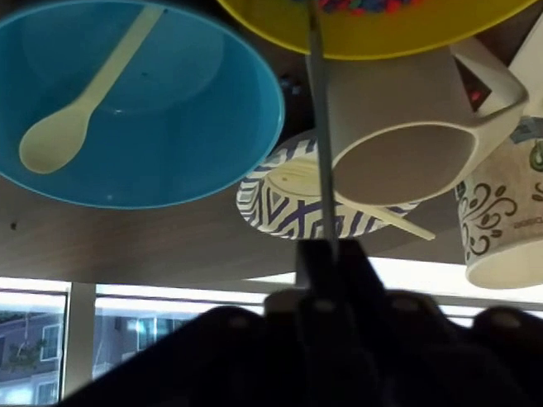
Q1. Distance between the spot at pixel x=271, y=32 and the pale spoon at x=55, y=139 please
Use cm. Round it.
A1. 16 centimetres

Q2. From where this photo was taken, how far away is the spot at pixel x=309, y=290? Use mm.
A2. 141 millimetres

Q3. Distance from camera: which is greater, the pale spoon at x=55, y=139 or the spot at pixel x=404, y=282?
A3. the spot at pixel x=404, y=282

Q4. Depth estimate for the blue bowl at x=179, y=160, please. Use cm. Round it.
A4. 39 centimetres

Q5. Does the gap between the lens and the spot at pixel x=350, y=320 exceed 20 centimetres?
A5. nope

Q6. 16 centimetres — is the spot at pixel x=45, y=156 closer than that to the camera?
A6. nope

